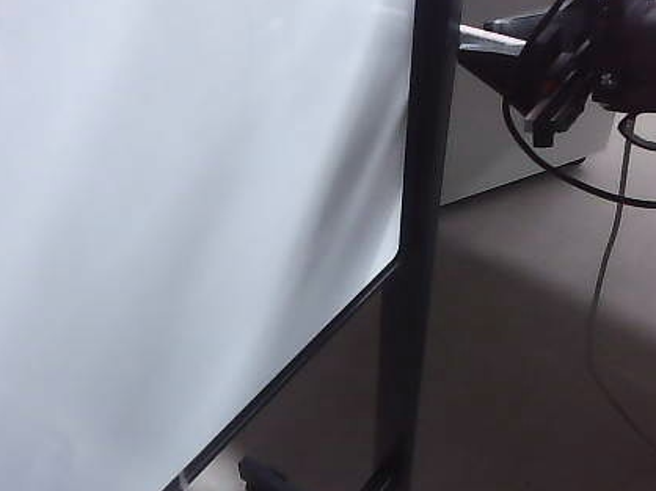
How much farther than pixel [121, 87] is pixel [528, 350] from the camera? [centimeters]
111.6

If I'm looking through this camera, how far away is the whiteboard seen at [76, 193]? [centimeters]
28.8

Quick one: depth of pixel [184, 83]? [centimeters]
31.5

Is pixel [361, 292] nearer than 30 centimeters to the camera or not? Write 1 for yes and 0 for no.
0

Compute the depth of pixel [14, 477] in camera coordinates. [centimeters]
32.0

